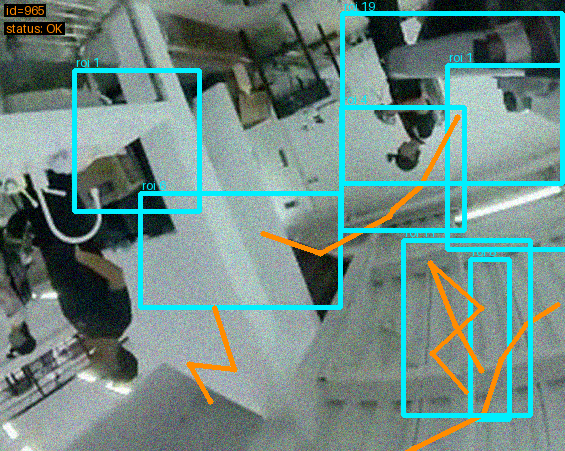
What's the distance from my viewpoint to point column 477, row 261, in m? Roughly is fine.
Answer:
About 2.8 metres
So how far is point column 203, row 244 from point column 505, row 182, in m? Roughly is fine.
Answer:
About 3.5 metres
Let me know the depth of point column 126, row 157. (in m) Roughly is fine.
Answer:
About 1.6 metres
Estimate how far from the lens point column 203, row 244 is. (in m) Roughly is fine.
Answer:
About 1.5 metres
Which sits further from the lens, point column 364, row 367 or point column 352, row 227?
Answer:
Point column 352, row 227
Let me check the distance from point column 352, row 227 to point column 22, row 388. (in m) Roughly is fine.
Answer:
About 5.9 metres
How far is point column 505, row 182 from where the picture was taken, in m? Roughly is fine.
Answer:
About 3.3 metres
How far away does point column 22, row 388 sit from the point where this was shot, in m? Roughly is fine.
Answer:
About 4.2 metres
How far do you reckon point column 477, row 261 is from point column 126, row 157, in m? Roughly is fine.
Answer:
About 3.0 metres
